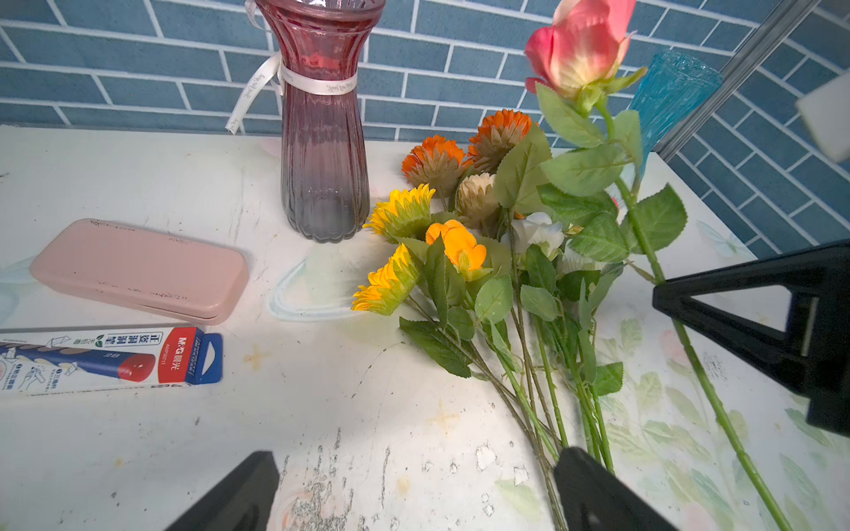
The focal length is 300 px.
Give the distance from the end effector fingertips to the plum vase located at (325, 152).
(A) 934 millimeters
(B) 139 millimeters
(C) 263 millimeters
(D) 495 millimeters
C

